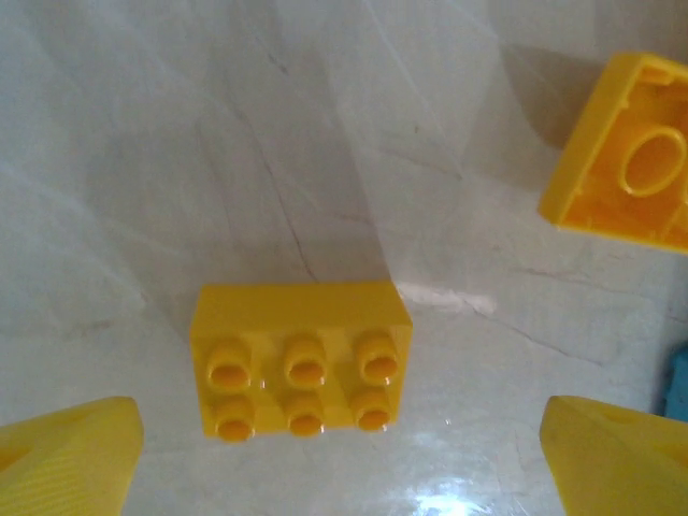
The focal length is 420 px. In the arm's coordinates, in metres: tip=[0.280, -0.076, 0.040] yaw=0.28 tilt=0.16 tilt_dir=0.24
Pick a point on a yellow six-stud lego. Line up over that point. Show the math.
Yellow six-stud lego: pixel (301, 360)
Where the gripper would land: (337, 401)
Offset right in the picture ≈ -0.008 m
Offset up in the picture ≈ 0.013 m
Picture right, in the arm's axes = (cos(yaw), sin(yaw)) = (cos(0.28), sin(0.28)) = (0.961, 0.276)
Picture up, in the arm's axes = (-sin(yaw), cos(yaw)) = (-0.276, 0.961)
Move = offset right · picture right + offset up · picture up = -0.008 · (0.961, 0.276) + 0.013 · (-0.276, 0.961) = (-0.011, 0.010) m
Goal = tip + move = (0.280, -0.076) + (-0.011, 0.010) = (0.269, -0.066) m
Length of the move = √((-0.011)² + 0.010²) = 0.015 m
Lined up already (within 0.02 m)? 0.015 < 0.02, so yes
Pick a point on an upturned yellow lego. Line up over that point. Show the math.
Upturned yellow lego: pixel (634, 172)
Where the gripper would land: (337, 401)
Offset right in the picture ≈ 0.059 m
Offset up in the picture ≈ 0.051 m
Picture right, in the arm's axes = (cos(yaw), sin(yaw)) = (cos(0.28), sin(0.28)) = (0.961, 0.276)
Picture up, in the arm's axes = (-sin(yaw), cos(yaw)) = (-0.276, 0.961)
Move = offset right · picture right + offset up · picture up = 0.059 · (0.961, 0.276) + 0.051 · (-0.276, 0.961) = (0.043, 0.065) m
Goal = tip + move = (0.280, -0.076) + (0.043, 0.065) = (0.323, -0.011) m
Length of the move = √(0.043² + 0.065²) = 0.078 m
Lined up already (within 0.02 m)? 0.078 ≥ 0.02, so no
